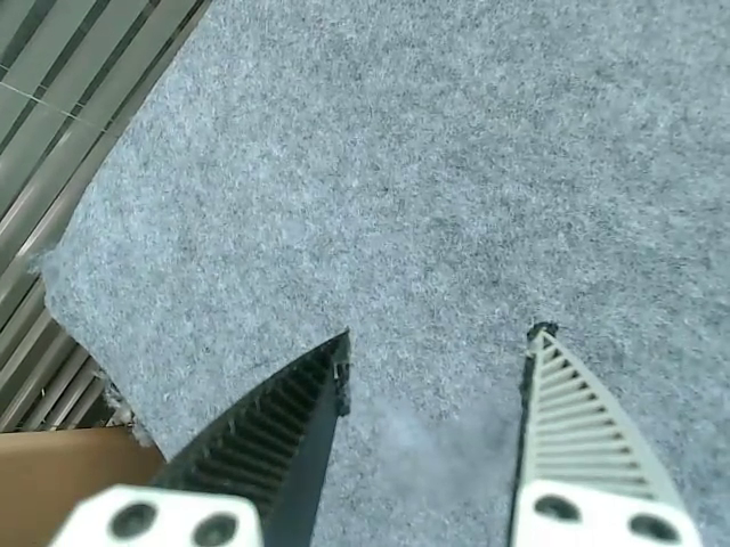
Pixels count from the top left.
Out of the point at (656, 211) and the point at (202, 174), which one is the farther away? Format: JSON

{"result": "point at (202, 174)"}

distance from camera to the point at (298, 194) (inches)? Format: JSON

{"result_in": 9.4}

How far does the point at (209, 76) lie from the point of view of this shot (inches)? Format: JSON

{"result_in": 10.5}

